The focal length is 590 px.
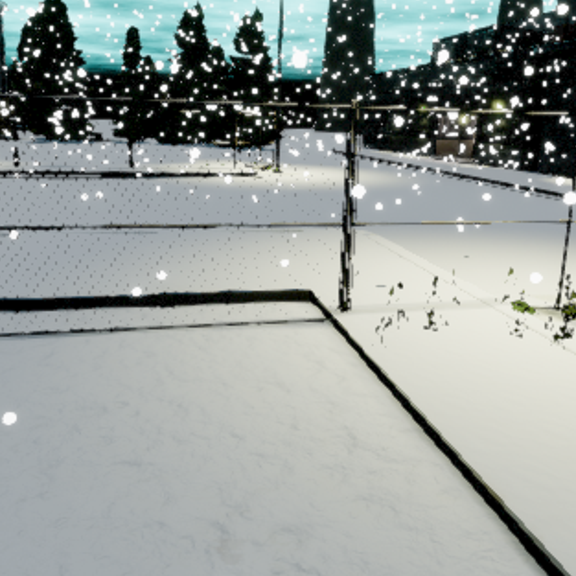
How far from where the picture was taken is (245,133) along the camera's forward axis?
5429cm

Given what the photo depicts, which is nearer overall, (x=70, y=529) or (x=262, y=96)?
(x=70, y=529)

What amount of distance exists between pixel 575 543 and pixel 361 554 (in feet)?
4.60

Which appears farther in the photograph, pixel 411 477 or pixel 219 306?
pixel 219 306

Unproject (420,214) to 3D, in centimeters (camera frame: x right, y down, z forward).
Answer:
(439, -250, 1945)

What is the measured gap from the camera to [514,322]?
8296mm

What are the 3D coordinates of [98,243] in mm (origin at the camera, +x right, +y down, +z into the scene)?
(-4028, -974, 12429)

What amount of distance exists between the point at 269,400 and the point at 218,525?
1.96 m

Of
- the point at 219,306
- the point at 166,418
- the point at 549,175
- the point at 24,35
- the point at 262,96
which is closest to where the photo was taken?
the point at 166,418

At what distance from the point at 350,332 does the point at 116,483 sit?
3826 mm

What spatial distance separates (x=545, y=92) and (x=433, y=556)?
3839 centimetres

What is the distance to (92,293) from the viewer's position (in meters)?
9.02

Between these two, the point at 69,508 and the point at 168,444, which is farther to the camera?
the point at 168,444

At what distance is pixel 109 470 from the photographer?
489 cm

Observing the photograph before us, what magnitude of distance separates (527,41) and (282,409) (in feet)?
157

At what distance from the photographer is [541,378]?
21.4 feet

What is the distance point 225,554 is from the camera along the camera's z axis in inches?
158

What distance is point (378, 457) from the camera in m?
5.20

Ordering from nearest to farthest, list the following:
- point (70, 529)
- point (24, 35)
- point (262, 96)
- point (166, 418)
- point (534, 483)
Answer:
point (70, 529)
point (534, 483)
point (166, 418)
point (262, 96)
point (24, 35)

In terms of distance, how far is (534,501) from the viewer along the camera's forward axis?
4430 millimetres

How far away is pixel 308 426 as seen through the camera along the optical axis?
18.6 ft

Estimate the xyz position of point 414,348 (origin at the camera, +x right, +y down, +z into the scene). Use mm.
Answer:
(1538, 712, 7237)

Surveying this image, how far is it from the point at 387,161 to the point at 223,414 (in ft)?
128
